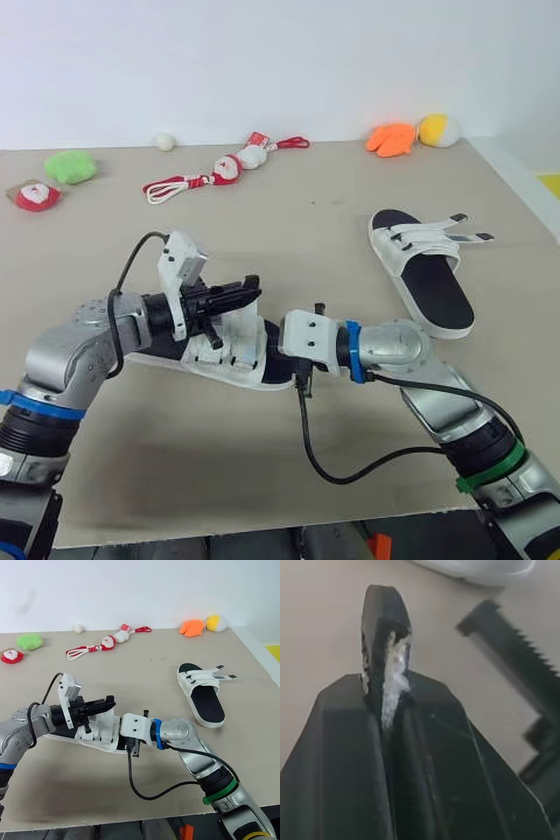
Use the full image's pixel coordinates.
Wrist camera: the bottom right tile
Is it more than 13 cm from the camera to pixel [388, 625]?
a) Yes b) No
b) No
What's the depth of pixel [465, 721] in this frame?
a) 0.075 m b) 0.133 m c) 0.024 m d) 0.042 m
a) 0.075 m
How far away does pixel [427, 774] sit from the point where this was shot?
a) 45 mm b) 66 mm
b) 66 mm
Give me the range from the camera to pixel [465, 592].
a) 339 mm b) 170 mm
a) 339 mm
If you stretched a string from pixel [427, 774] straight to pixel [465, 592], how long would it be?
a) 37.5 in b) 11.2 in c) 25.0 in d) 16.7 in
b) 11.2 in
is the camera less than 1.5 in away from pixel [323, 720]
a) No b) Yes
a) No
